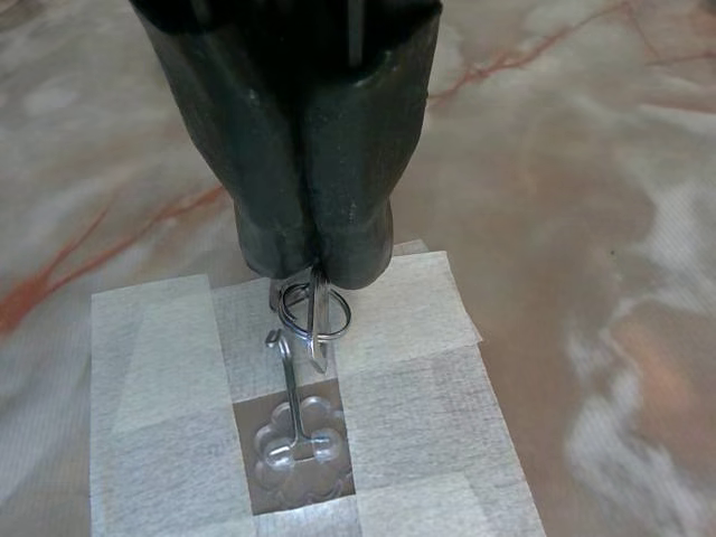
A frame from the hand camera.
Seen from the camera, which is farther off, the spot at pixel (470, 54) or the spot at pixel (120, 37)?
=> The spot at pixel (120, 37)
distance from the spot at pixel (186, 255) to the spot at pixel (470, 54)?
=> ~12.7 centimeters
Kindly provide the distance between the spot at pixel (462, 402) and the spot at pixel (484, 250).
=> ~4.2 centimeters
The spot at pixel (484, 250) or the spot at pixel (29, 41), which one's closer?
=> The spot at pixel (484, 250)
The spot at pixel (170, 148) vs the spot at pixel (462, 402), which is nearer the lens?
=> The spot at pixel (462, 402)
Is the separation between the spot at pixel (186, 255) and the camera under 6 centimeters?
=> No
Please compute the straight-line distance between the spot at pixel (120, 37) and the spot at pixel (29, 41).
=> ~5.4 centimeters
